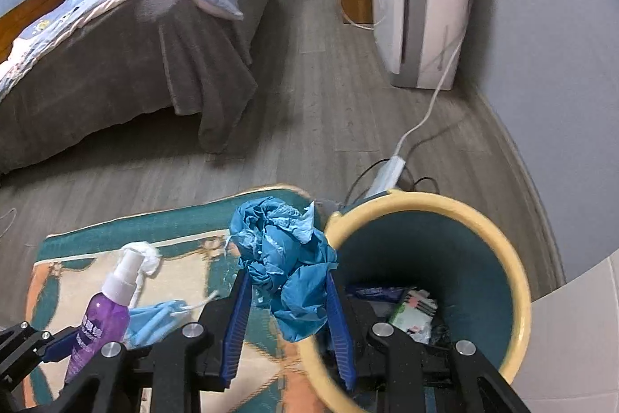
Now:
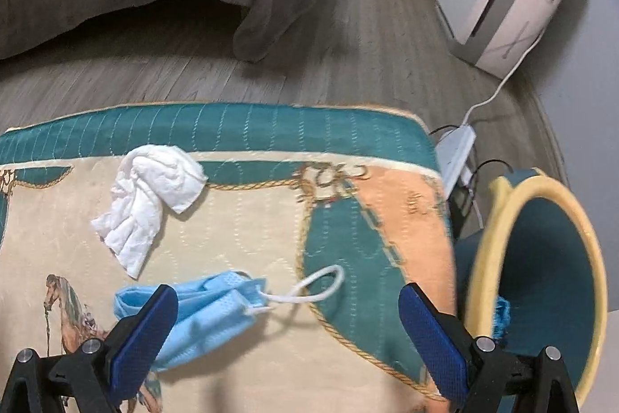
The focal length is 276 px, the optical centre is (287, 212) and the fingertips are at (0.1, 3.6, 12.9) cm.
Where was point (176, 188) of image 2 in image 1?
[146, 262]
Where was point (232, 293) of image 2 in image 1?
[166, 307]
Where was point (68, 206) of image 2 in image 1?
[96, 279]
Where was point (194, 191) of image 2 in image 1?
[155, 263]
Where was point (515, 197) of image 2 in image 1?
[340, 223]
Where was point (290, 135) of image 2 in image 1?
[198, 224]
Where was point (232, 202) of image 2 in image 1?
[174, 266]
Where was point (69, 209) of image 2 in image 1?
[97, 281]
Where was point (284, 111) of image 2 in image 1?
[195, 211]
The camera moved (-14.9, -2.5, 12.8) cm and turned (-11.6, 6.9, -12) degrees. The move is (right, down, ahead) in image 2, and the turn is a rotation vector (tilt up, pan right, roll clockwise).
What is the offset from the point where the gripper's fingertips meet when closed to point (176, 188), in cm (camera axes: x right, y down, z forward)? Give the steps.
In image 1: (146, 262)
Lens distortion: too large to triangulate
Depth by eye ≈ 16.9 cm
Right of the camera ≈ -7.2 cm
Down from the camera ≈ -1.6 cm
From the fingertips = (right, down, depth) - fingertips = (-7.2, -1.6, 16.9) - (0.1, 3.6, 12.9) = (-7.3, -5.2, 4.0) cm
Between the fingers? no
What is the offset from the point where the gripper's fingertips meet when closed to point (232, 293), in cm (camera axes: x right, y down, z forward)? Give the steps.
In image 1: (166, 307)
Lens distortion: too large to triangulate
Depth by eye ≈ 13.3 cm
Right of the camera ≈ -2.8 cm
Down from the camera ≈ 4.1 cm
From the fingertips = (right, down, depth) - fingertips = (-2.8, 4.1, 13.3) - (0.1, 3.6, 12.9) = (-2.9, 0.5, 0.4) cm
Between the fingers? maybe
